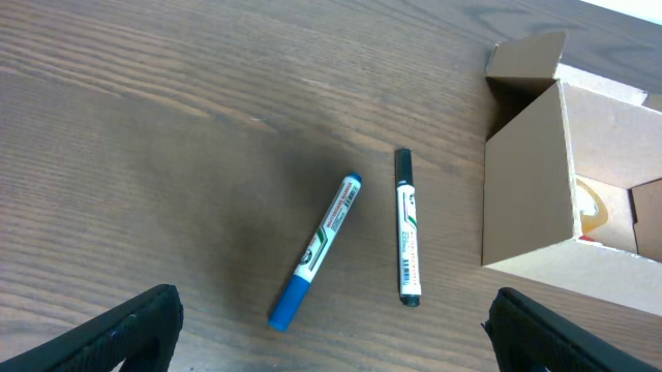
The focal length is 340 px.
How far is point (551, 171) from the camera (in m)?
0.24
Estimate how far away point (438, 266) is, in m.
0.29
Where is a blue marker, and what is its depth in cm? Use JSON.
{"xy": [295, 292], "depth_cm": 24.6}
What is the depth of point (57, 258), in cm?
23.6
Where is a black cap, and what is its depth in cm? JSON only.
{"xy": [403, 154], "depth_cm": 31.5}
